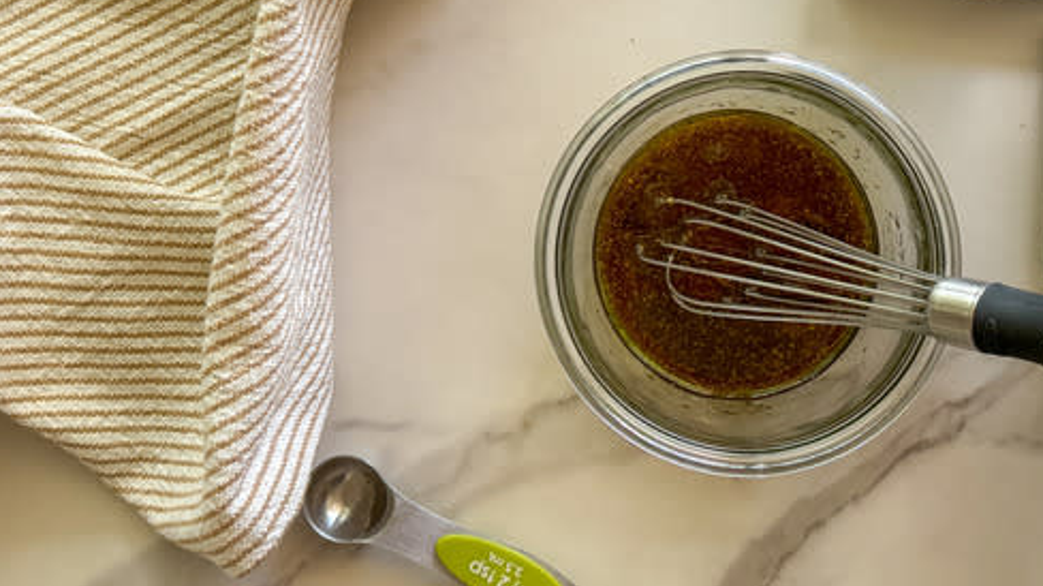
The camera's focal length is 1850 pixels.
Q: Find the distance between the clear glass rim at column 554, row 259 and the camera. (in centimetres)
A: approximately 47.3 centimetres
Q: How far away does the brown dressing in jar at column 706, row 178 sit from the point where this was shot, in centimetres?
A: approximately 48.4 centimetres
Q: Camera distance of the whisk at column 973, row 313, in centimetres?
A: approximately 41.5 centimetres
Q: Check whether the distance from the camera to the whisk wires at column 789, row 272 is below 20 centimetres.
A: no
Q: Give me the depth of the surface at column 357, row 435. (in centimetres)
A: approximately 49.6 centimetres
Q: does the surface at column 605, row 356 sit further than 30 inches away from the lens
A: no
